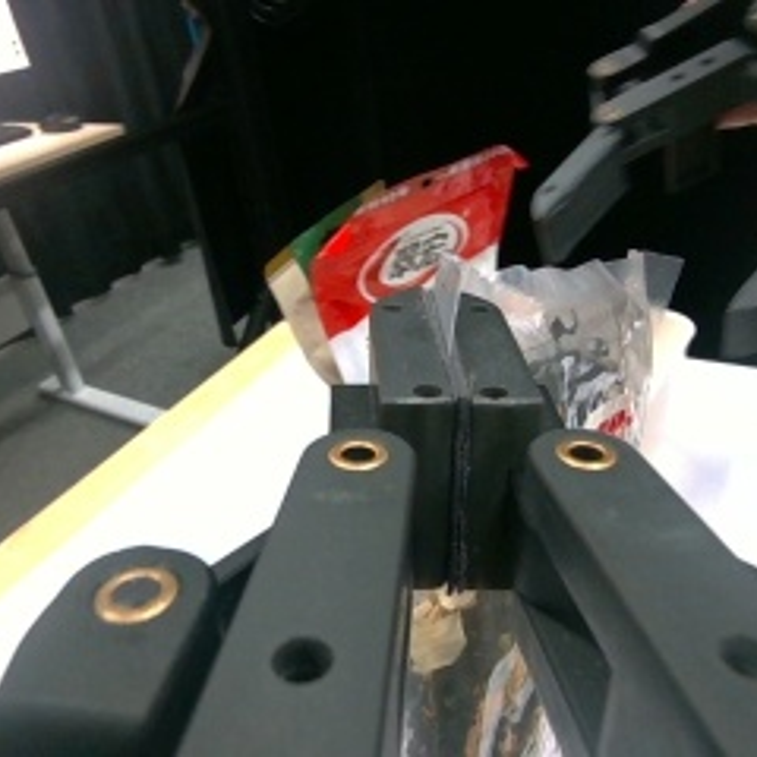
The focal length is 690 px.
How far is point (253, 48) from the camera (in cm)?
134.0
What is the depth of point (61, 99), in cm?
215.6
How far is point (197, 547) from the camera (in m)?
0.470
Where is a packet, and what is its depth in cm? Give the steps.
Location: (436, 216)
Opposite edges: (325, 328), (519, 158)
Span in the image = √((519 − 325)² + (328 − 158)²) = 258 px
Actual span ≈ 16.8 cm
Distance = focal length × actual span / span in the image = 690 × 16.8 / 258 = 44.9 cm
